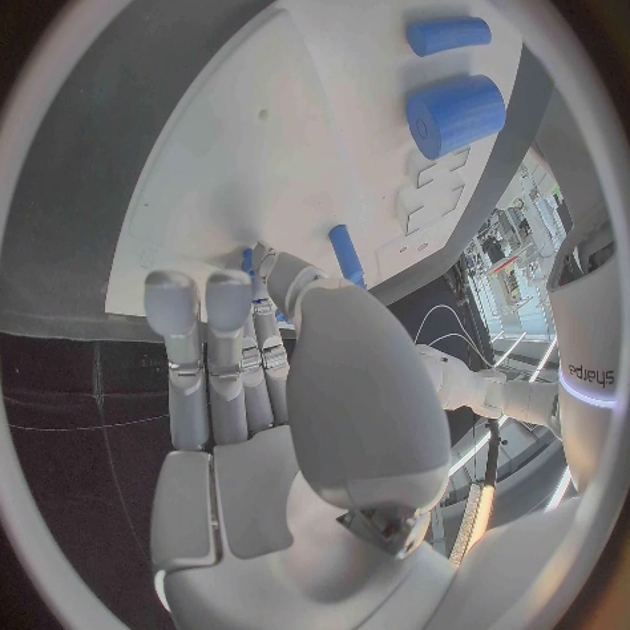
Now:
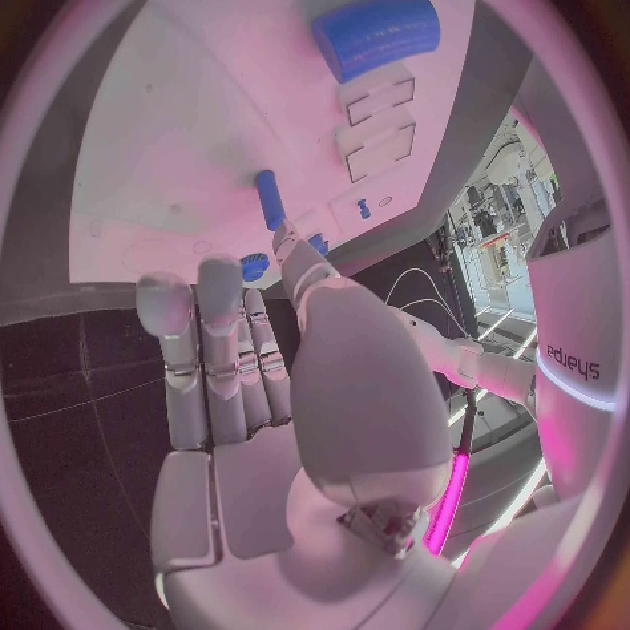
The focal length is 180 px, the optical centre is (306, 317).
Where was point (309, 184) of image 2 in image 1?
[367, 235]
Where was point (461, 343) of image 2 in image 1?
[486, 374]
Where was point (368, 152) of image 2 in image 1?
[425, 210]
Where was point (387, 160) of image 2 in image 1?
[436, 216]
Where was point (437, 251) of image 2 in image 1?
[455, 285]
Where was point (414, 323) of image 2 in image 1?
[444, 360]
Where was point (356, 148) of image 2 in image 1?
[418, 207]
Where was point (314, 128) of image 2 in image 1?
[386, 188]
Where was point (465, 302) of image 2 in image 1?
[482, 331]
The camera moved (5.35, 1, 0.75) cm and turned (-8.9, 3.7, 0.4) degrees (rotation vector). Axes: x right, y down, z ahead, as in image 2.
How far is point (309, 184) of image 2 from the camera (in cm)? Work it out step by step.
In image 1: (367, 235)
Lens distortion: too large to triangulate
Estimated depth: about 16.9 cm
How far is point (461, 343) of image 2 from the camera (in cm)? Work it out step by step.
In image 1: (486, 374)
Lens distortion: too large to triangulate
Estimated depth: about 40.0 cm
